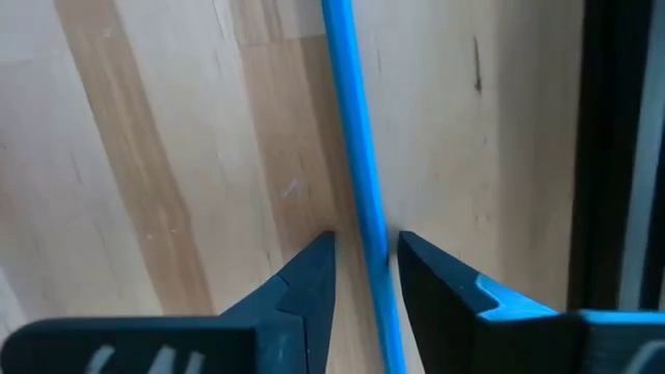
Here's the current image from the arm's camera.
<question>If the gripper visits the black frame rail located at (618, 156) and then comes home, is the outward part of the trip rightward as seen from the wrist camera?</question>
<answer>yes</answer>
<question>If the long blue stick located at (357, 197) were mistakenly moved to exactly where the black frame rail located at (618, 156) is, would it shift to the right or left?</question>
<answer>right</answer>
